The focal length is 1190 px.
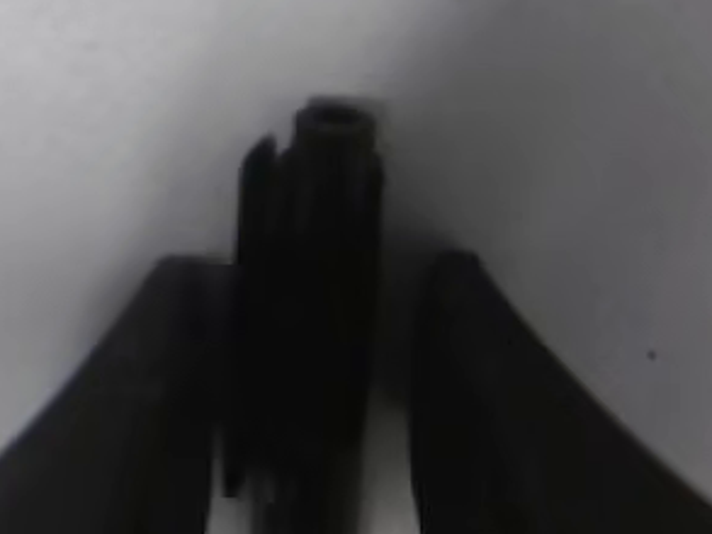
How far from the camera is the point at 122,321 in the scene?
10.4cm

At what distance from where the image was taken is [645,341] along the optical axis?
4.89 inches

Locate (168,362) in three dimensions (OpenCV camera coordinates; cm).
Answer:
(-1.5, 0.8, 9.7)

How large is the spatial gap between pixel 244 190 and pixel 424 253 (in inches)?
0.76

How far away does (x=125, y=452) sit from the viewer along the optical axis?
0.280 ft

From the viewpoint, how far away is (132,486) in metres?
0.082

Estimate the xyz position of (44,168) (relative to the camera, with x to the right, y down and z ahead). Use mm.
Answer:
(-30, -9, 114)

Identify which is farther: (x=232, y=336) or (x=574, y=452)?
(x=232, y=336)

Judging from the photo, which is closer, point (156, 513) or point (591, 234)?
point (156, 513)

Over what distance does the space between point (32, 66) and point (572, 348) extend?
0.199ft

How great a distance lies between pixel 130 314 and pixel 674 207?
0.174 ft

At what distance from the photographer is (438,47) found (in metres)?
0.109

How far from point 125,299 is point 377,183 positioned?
29mm

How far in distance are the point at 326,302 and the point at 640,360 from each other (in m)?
0.035

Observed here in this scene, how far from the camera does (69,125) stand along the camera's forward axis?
112 mm

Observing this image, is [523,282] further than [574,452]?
Yes

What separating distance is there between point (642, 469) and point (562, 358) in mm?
41

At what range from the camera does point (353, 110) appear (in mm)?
111

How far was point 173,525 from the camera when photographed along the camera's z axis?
0.323ft

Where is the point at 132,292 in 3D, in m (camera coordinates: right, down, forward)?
(-0.022, 0.003, 0.120)

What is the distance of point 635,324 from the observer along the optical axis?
0.123m
